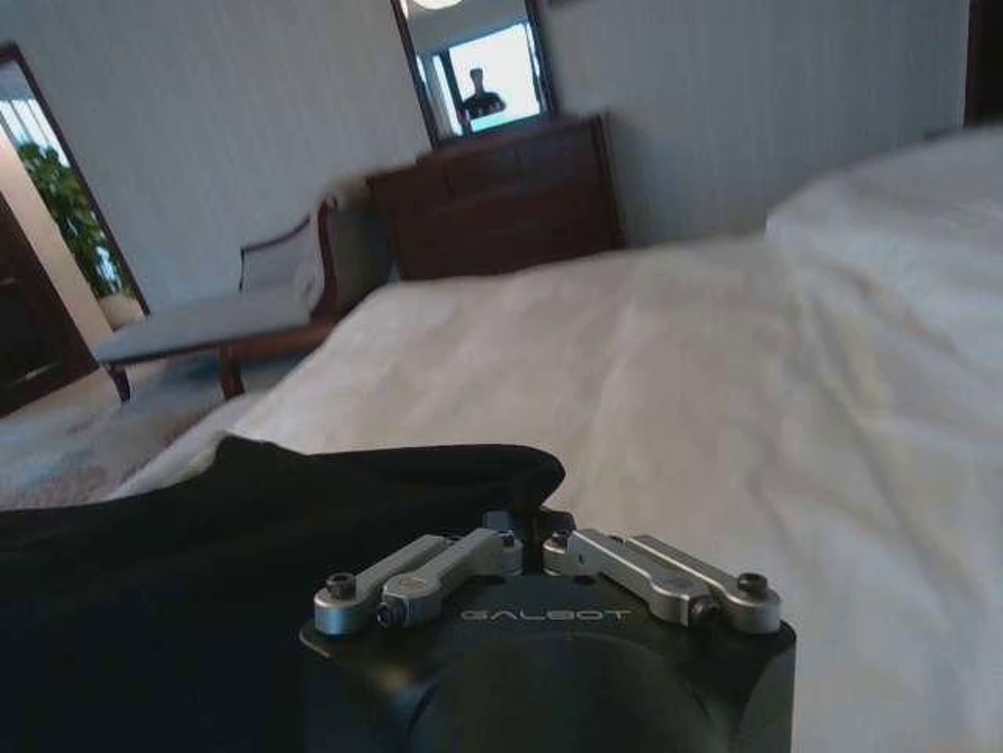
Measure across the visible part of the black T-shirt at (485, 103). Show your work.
True size ≈ 19.3 cm
Edges: (464, 109), (501, 99)
Size in the image = sqrt((501 - 464)^2 + (109 - 99)^2) = 38 px
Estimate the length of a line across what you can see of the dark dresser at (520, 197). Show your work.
True size ≈ 111.0 cm
Edges: (386, 226), (610, 179)
Size in the image = sqrt((610 - 386)^2 + (226 - 179)^2) = 229 px
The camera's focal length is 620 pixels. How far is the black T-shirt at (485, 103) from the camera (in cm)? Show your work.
Depth = focal length * true size / size in the image = 620 * 19.3 / 38 = 314.9 cm
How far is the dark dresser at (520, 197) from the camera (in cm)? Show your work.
Depth = focal length * true size / size in the image = 620 * 111.0 / 229 = 300.5 cm
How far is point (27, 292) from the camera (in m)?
4.259
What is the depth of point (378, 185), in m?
2.988
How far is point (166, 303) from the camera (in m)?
4.127
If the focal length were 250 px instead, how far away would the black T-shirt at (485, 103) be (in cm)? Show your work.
Depth = focal length * true size / size in the image = 250 * 19.3 / 38 = 127.0 cm
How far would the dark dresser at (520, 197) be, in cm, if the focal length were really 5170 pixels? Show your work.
Depth = focal length * true size / size in the image = 5170 * 111.0 / 229 = 2506.0 cm
